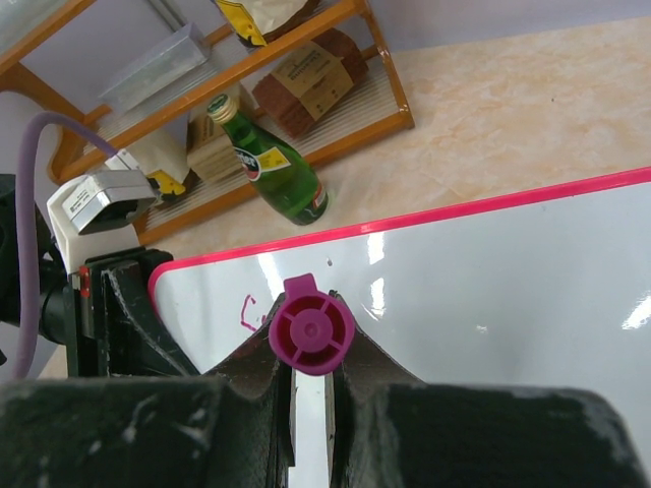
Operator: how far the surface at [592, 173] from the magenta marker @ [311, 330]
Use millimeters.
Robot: 398 millimeters.
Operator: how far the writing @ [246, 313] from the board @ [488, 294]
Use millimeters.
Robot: 137 millimeters.
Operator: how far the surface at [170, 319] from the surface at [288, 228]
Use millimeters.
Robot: 275 millimeters.
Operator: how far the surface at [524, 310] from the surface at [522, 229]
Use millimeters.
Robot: 36 millimeters.
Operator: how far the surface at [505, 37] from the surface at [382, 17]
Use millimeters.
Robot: 177 millimeters.
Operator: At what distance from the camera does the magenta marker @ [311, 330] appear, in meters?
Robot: 0.079 meters.
